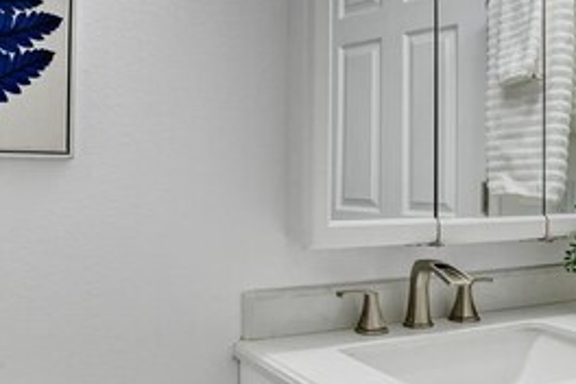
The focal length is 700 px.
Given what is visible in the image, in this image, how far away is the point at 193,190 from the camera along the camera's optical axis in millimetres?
1256

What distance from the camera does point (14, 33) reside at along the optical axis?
3.70 feet

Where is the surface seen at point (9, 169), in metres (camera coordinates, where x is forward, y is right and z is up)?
(1.14, -0.44, 0.04)

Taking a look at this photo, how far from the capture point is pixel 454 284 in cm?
132

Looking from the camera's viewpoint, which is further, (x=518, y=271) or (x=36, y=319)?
(x=518, y=271)

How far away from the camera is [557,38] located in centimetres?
149

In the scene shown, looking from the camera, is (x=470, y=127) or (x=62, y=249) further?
(x=470, y=127)

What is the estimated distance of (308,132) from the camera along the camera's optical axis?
4.13 feet

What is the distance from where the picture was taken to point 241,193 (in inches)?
51.0

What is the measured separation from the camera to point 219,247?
128cm

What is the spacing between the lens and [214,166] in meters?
1.27

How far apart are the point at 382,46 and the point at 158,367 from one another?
0.71 m

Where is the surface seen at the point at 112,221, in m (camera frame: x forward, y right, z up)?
(1.20, -0.29, -0.05)

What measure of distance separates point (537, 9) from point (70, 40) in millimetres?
965

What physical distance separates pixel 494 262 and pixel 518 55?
0.46 m

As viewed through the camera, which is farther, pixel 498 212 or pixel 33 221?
pixel 498 212

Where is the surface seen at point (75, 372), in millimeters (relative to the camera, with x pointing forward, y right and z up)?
(1182, -345, -293)

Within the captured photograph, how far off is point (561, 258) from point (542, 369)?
360mm

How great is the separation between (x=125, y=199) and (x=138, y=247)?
9 cm

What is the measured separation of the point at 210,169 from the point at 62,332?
37 cm

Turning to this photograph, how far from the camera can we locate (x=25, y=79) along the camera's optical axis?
1135mm
